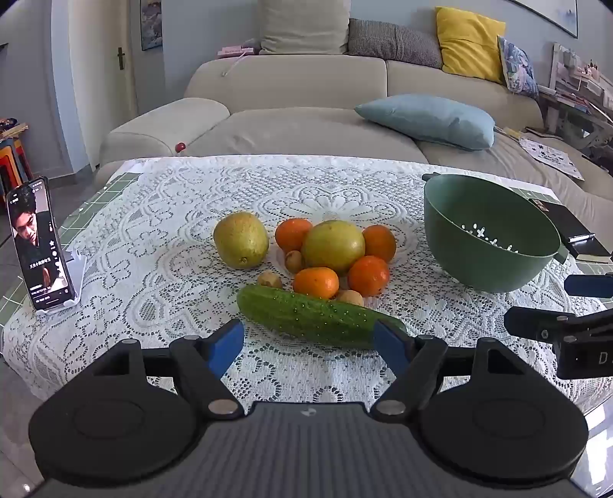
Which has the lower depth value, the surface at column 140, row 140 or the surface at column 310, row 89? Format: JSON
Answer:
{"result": "surface at column 140, row 140"}
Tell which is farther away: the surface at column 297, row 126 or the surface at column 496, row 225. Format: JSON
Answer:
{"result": "surface at column 297, row 126"}
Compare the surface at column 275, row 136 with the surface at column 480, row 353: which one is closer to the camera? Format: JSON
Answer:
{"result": "surface at column 480, row 353"}
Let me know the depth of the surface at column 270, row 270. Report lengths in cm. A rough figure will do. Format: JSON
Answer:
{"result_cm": 33}
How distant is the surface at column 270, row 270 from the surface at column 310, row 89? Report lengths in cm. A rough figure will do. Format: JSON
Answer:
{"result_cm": 114}
